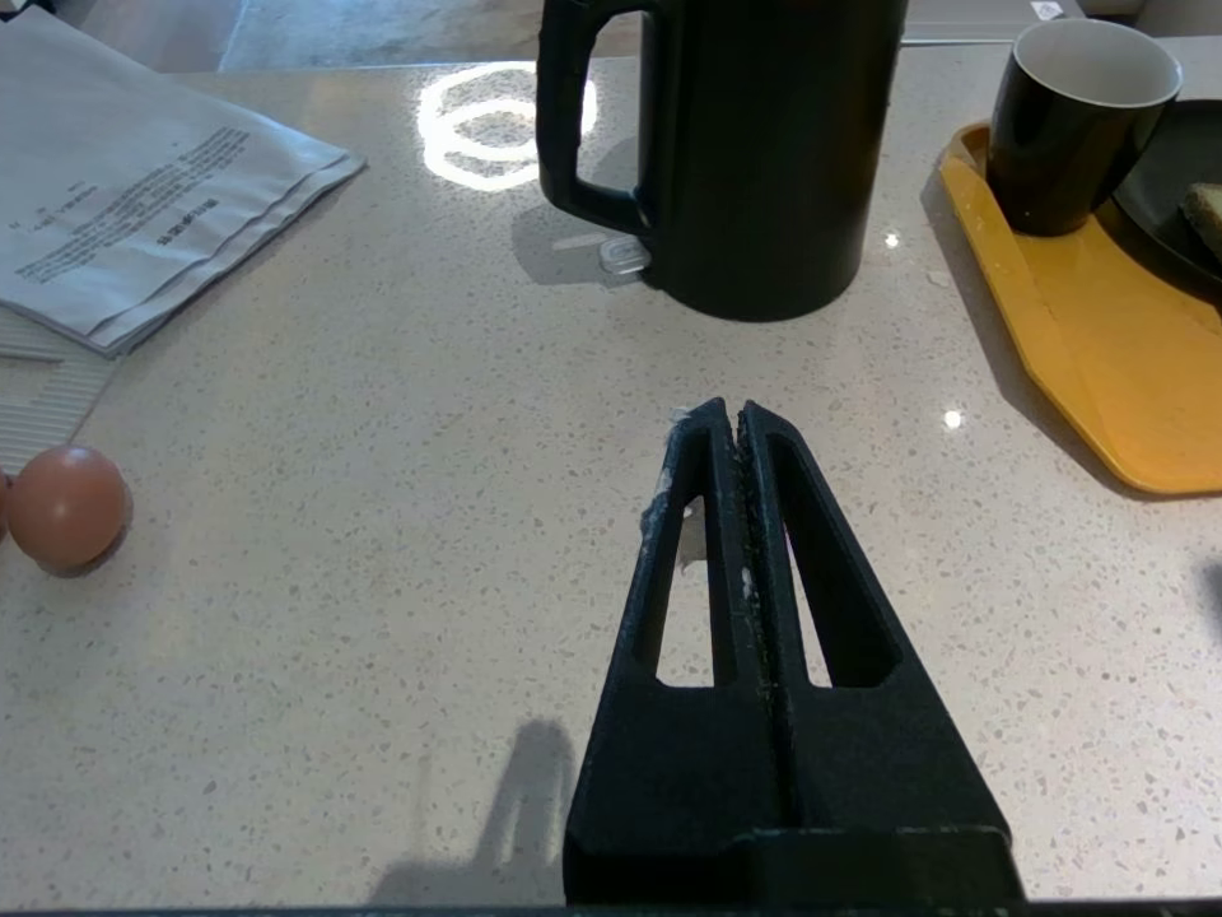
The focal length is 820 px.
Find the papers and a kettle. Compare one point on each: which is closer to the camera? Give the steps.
Papers: pixel (83, 190), depth ≈ 52.7 cm
Kettle: pixel (759, 140), depth ≈ 38.0 cm
Comparison: 38.0 < 52.7
Closer to the camera: kettle
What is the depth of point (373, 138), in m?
0.568
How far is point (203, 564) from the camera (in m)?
0.381
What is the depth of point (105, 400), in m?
0.436
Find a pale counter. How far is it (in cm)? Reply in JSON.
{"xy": [351, 535], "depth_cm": 38.9}
